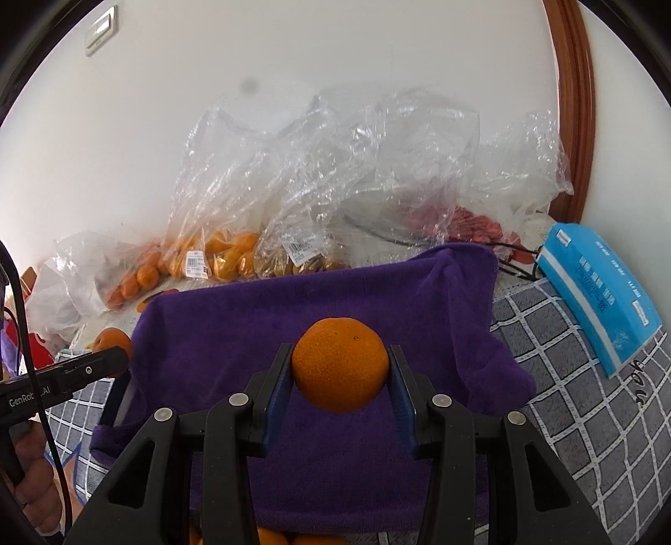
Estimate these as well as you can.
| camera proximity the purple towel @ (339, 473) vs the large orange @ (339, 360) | large orange |
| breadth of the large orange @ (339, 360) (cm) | 3.9 |
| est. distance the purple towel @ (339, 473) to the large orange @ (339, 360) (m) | 0.103 |
